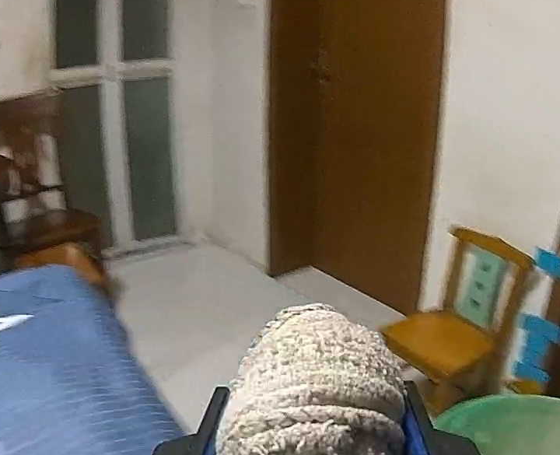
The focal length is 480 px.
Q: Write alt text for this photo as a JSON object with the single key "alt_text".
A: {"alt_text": "A gripper holds a bundle of cream textured cloth in a white-walled room with a brown door and wooden chairs."}
Q: Which one is less deep in the scene, the point seen at (x=17, y=394) or the small wooden chair seen at (x=467, y=316)? Reply in plain English.
A: Looks like the point seen at (x=17, y=394).
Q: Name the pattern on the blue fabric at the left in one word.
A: Striped
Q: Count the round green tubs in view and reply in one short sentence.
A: There is one round green tub.
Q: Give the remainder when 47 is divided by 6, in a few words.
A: The remainder is 5
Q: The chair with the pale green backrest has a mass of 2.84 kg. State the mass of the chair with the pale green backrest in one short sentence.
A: The chair has a mass of 2.84 kg.
Q: I'd like the distance from the camera to the rolled grey-beige cloth seen at (x=313, y=415). Report lengths in m. Reply in plain English.
A: The rolled grey-beige cloth seen at (x=313, y=415) sits about 0.09 meters away.
